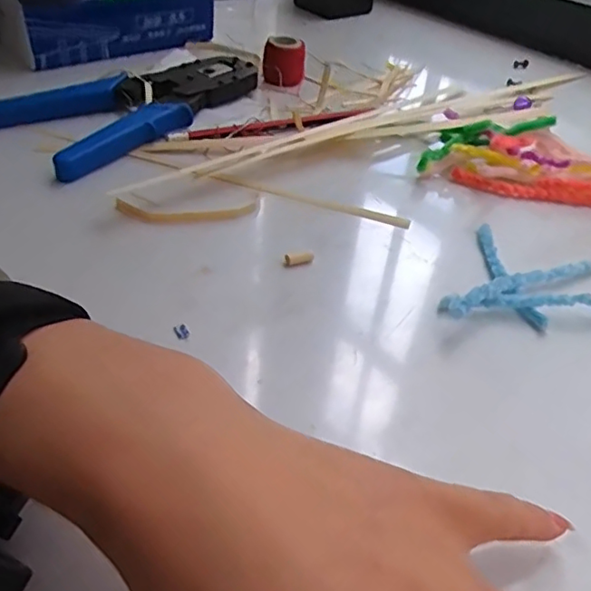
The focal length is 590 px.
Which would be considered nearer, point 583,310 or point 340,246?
point 583,310

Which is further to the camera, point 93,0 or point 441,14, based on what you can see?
point 441,14

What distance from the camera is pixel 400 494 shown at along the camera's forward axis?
0.161 metres

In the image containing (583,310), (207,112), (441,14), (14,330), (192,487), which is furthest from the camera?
(441,14)

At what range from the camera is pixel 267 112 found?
439 millimetres

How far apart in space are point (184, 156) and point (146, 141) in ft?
0.090

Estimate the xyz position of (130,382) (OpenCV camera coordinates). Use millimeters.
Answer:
(-40, 21, 143)

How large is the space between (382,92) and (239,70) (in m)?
0.119

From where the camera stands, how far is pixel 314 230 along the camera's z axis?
0.371 m

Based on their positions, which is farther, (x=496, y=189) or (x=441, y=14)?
(x=441, y=14)

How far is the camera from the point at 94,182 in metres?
0.359

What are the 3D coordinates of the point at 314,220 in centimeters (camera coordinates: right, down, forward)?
(1.1, -4.7, 36.5)

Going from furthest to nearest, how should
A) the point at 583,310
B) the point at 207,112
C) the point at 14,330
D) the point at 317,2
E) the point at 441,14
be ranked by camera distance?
the point at 441,14 → the point at 317,2 → the point at 207,112 → the point at 583,310 → the point at 14,330

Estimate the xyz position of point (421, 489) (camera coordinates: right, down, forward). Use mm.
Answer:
(36, 55, 170)

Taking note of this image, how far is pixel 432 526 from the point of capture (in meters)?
0.158

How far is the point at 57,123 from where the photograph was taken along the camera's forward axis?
411mm

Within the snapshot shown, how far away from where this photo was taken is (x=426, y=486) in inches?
6.80

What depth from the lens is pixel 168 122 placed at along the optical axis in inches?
15.49

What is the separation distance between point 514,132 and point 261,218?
0.603 ft

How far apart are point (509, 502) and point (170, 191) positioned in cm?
24.2

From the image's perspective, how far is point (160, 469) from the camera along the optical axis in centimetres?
13.1

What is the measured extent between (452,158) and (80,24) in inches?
12.85

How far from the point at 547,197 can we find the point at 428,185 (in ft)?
0.240
